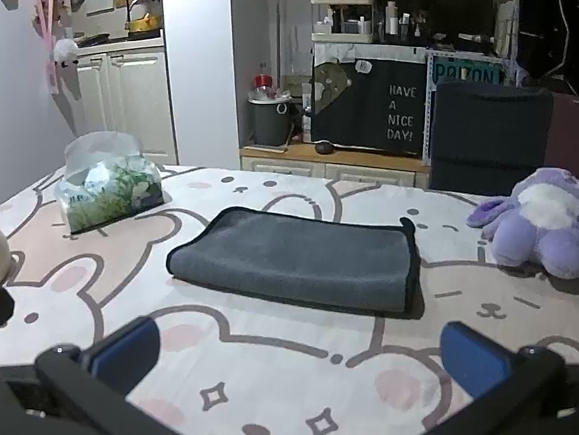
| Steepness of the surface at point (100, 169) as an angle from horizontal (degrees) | 36 |
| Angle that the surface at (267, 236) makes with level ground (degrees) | 3 |
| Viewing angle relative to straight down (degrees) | 61 |
